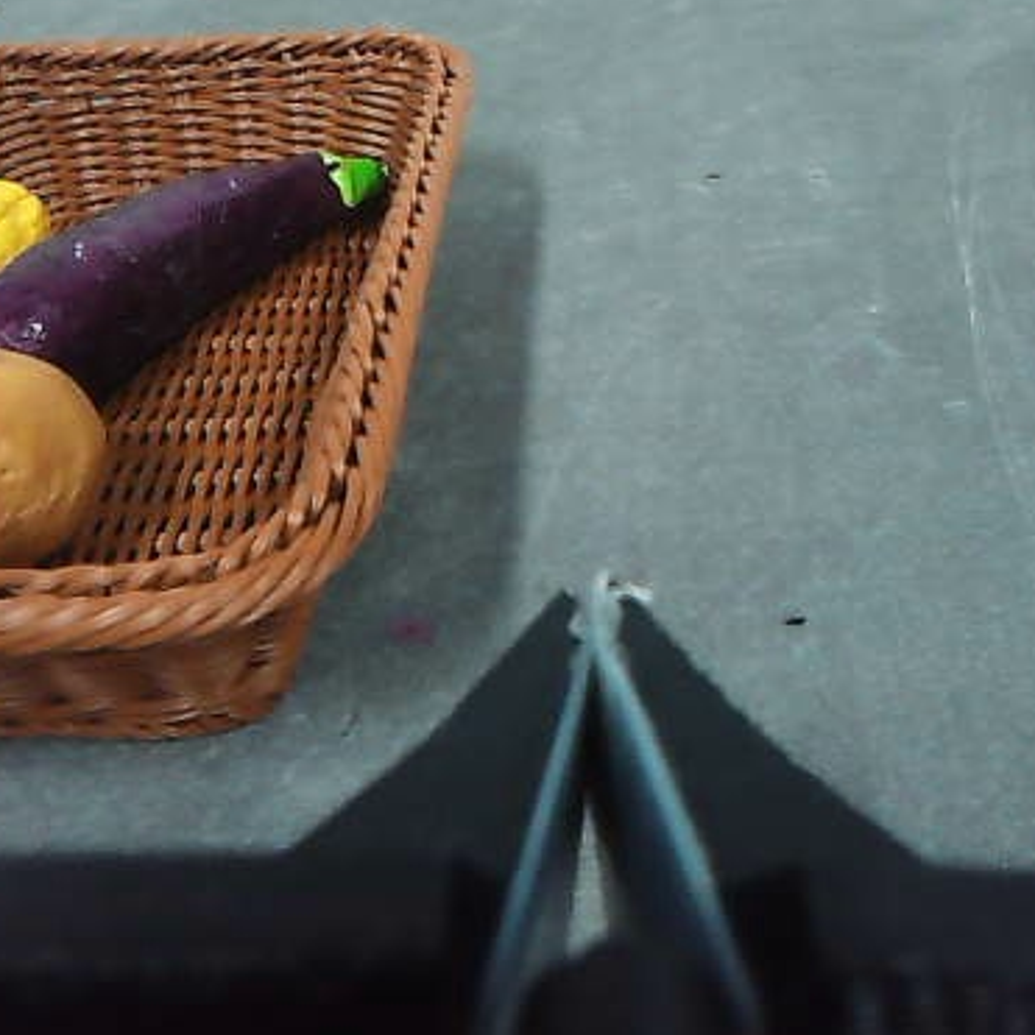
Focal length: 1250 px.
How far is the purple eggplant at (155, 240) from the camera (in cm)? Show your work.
Physical span ≈ 3.7 cm
Endpoints: (127, 202), (208, 309)
Apparent span = sqrt((208 - 127)^2 + (309 - 202)^2) = 134 px
Distance from the camera = focal length * physical span / apparent span = 1250 * 3.7 / 134 = 34.5 cm
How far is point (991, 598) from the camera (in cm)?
29.8
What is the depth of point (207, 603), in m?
0.215
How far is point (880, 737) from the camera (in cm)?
26.5
